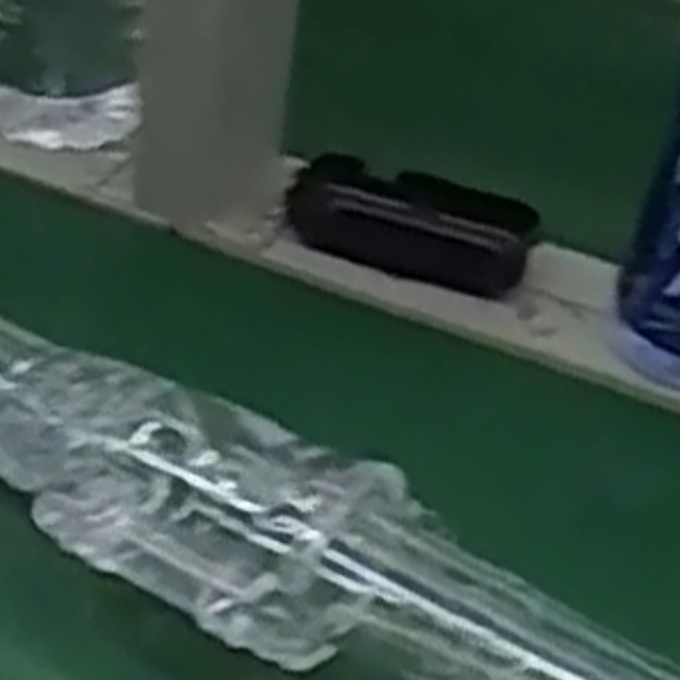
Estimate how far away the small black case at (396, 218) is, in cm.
72.5
